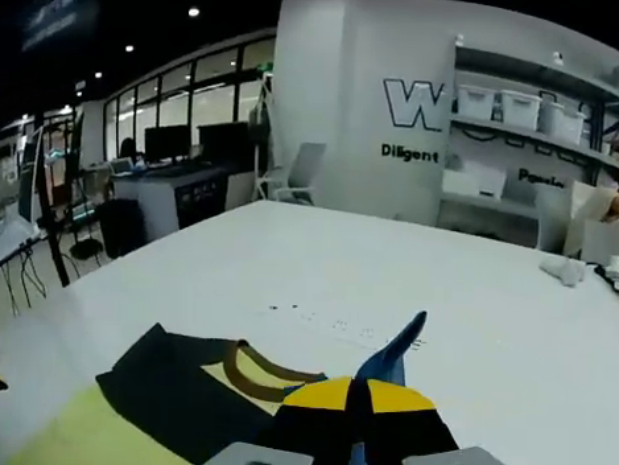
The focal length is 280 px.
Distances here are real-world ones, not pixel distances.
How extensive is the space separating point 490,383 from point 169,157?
10.107 feet

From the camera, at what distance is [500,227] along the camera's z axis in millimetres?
1952

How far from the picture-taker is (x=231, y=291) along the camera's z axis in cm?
49.3

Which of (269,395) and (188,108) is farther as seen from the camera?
(188,108)

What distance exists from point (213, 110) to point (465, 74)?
3300 mm

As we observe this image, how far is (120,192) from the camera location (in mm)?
2291

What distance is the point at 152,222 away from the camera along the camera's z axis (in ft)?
7.092

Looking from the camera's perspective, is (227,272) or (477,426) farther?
(227,272)

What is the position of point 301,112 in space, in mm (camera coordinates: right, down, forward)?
(-97, -1076, 2367)

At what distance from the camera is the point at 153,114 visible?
14.023 ft

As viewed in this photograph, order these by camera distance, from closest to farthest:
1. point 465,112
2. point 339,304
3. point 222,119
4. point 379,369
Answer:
1. point 379,369
2. point 339,304
3. point 465,112
4. point 222,119

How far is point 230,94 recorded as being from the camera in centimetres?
348.1

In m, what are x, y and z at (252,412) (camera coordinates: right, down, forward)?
(-0.068, 0.189, 0.250)

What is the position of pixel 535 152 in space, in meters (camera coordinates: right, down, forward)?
(1.899, -0.746, 1.761)

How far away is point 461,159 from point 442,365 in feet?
6.341

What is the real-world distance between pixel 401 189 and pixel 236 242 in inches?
80.14

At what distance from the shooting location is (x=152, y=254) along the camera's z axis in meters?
0.637

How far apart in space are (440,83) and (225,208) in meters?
2.209

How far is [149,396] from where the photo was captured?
0.247 metres

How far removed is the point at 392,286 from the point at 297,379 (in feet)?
0.933

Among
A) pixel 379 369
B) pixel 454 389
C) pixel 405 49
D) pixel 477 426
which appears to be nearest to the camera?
pixel 379 369

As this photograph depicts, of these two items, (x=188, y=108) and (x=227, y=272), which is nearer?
(x=227, y=272)

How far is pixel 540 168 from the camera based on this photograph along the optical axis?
5.808ft
